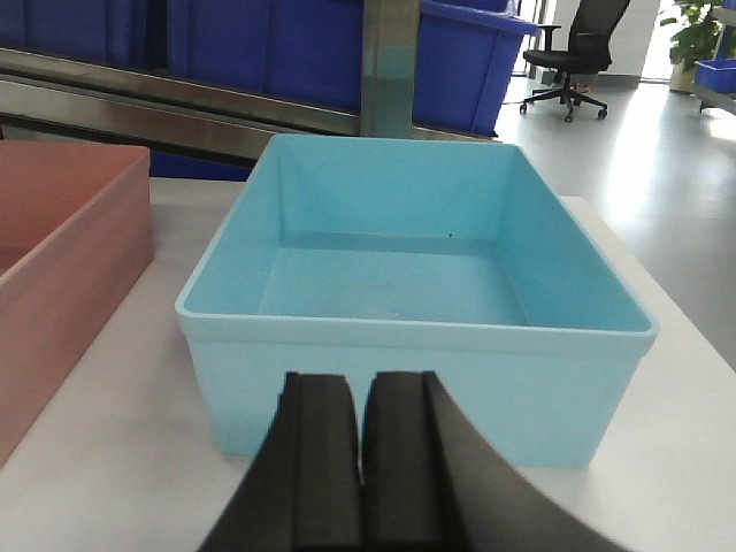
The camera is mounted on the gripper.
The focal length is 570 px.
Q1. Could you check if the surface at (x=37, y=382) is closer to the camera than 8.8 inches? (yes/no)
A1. No.

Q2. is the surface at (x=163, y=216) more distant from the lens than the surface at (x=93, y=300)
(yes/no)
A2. Yes.

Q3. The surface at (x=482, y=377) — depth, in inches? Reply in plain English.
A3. Maybe 11.9 inches.

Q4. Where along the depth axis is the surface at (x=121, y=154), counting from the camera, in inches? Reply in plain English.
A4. 19.2 inches or so.

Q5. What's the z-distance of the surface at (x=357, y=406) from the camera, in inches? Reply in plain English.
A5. Looks like 12.4 inches.

